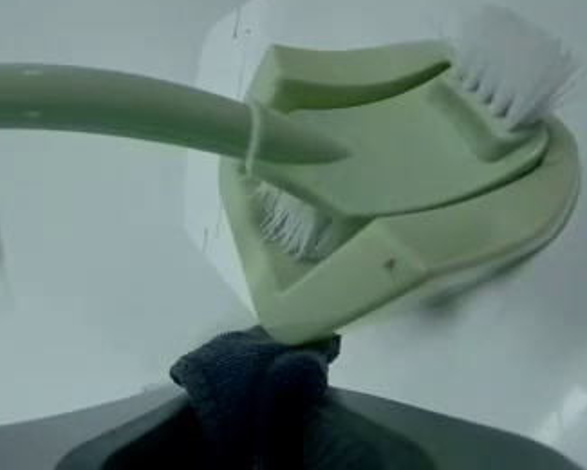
### How far away does the spot at pixel x=143, y=402 sit from the point where this was shot, in mm?
70 millimetres.

### The dark cloth at x=255, y=422 vs the spot at pixel x=22, y=340, which is nearer the lens?
The dark cloth at x=255, y=422.

### Looking at this photo, what's the depth of the spot at pixel x=17, y=221, in mm?
432 millimetres.

### Length of the straight line joining the spot at pixel x=143, y=402 and the spot at pixel x=450, y=380, in mm?
172 millimetres.

### Compare the spot at pixel x=18, y=302 with the spot at pixel x=479, y=109: which one is closer to the camera?
The spot at pixel x=479, y=109.

### How much distance lies between the dark cloth at x=255, y=422 and the spot at pixel x=22, y=340, point to point, in mm?
894 millimetres.

